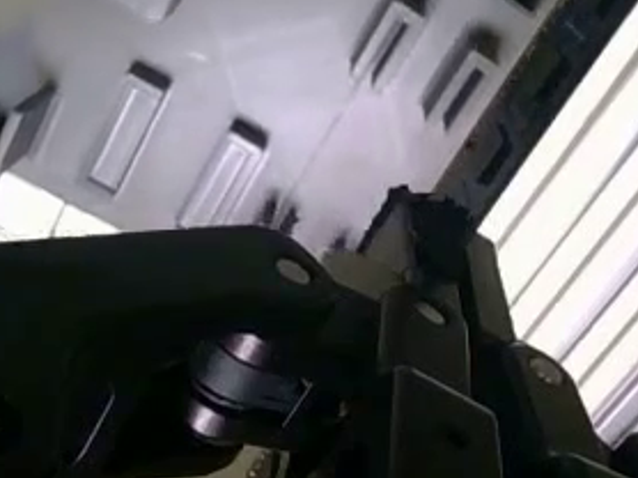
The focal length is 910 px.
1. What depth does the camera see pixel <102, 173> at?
That's 0.410 m.
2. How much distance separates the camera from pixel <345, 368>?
0.110 m from the camera.
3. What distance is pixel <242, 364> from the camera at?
Somewhere near 0.106 m.
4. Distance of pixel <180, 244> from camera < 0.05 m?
no
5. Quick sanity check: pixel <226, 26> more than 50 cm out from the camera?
no
